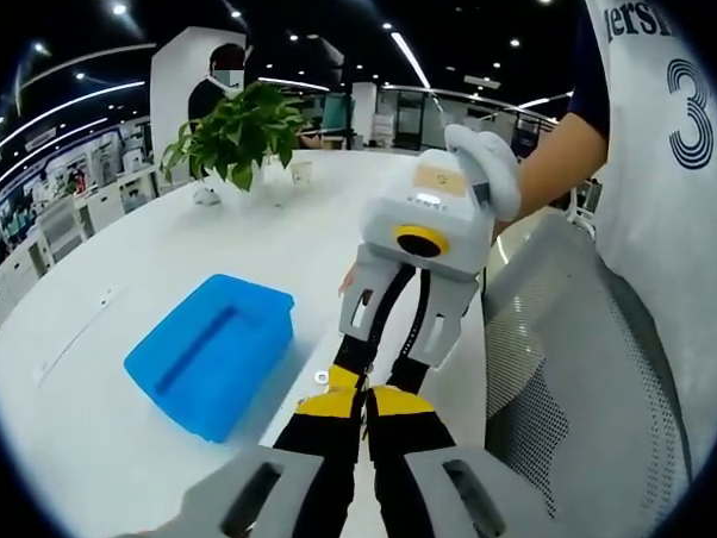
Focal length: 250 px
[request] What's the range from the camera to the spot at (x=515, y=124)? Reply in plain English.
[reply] The z-distance from the camera to the spot at (x=515, y=124) is 439.4 cm.
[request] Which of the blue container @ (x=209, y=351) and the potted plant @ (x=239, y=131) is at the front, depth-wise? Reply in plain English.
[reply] Between the blue container @ (x=209, y=351) and the potted plant @ (x=239, y=131), the lens is nearest to the blue container.
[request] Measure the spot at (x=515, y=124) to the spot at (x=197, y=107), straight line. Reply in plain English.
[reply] A string stretched from the spot at (x=515, y=124) to the spot at (x=197, y=107) would measure 627.0 cm.
